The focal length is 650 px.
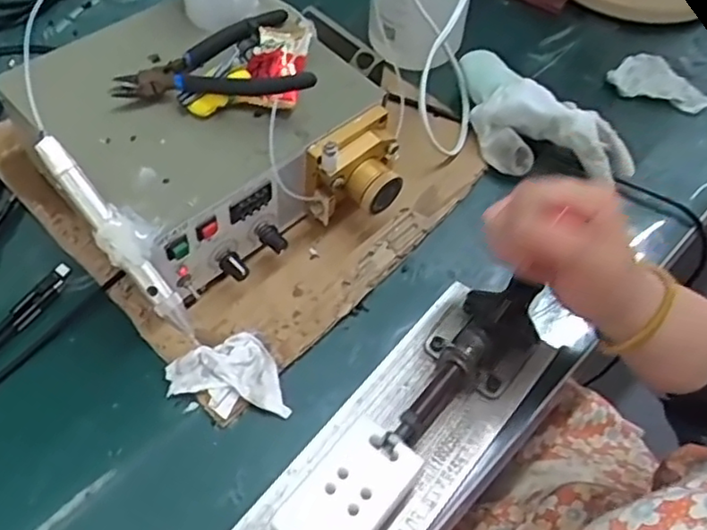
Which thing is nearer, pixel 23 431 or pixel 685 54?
pixel 23 431

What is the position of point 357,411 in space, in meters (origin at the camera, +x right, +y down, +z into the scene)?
(0.002, 0.088, 0.392)

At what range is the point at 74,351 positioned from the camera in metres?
0.418

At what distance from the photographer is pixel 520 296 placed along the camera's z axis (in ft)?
1.388

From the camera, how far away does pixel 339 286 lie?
1.447 ft

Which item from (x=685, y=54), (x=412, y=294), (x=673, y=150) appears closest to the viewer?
(x=412, y=294)

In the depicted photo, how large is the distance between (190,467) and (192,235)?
135mm

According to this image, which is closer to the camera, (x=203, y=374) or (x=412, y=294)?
(x=203, y=374)

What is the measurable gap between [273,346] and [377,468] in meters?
0.116

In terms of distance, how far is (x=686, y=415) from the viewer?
1.259 feet

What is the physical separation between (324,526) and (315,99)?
0.258 m

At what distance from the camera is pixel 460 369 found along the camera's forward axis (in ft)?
1.232

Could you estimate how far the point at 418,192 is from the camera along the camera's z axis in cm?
48.2

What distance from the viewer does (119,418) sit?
0.397 m

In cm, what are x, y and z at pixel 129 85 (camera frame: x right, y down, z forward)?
(-14.0, -11.2, 40.7)

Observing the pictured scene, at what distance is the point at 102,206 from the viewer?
34.7 cm

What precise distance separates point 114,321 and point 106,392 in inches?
1.91

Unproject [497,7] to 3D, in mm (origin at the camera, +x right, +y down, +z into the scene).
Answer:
(139, -249, 634)

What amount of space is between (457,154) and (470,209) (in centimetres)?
4.7

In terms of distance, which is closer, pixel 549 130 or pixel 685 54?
pixel 549 130

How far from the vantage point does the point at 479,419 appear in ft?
1.279

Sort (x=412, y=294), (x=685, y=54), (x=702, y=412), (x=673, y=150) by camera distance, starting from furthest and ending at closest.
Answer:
1. (x=685, y=54)
2. (x=673, y=150)
3. (x=412, y=294)
4. (x=702, y=412)

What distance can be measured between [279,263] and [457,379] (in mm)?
147
